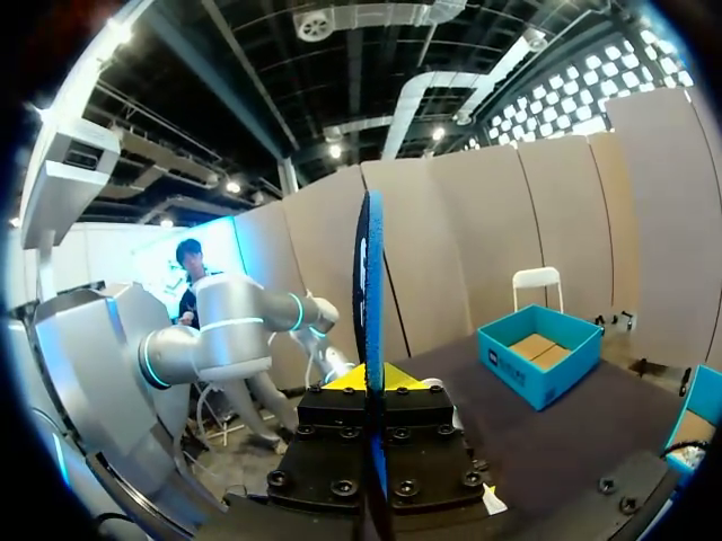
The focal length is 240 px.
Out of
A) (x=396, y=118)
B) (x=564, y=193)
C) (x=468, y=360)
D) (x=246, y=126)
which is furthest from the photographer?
(x=396, y=118)

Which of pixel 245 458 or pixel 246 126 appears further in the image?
pixel 246 126

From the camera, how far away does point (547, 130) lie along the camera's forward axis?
9.333ft

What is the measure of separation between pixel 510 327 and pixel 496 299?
4.095 feet

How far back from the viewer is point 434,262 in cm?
185.8

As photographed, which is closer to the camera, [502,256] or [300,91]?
[502,256]

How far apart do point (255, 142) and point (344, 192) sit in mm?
4032

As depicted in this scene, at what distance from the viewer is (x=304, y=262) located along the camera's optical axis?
1959 mm

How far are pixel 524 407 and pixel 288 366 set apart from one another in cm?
214.2

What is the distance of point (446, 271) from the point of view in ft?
6.235

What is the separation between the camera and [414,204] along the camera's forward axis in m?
1.761

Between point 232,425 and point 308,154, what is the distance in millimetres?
5515

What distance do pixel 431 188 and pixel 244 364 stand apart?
5.983ft

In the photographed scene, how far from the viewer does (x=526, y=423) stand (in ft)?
1.472

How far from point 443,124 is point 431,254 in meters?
4.902

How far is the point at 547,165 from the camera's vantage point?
59.93 inches

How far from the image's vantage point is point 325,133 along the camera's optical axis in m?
4.554

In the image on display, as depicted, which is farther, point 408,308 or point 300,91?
point 300,91

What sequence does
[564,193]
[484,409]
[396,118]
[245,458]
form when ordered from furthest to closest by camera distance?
1. [396,118]
2. [564,193]
3. [245,458]
4. [484,409]

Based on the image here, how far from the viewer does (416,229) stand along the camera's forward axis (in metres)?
1.785

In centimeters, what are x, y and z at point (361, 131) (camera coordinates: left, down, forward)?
(38.0, -358.1, 503.7)

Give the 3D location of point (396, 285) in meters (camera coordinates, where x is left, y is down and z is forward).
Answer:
(-0.145, 0.064, 1.771)

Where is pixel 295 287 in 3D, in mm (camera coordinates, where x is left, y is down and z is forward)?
(726, 96, 2017)
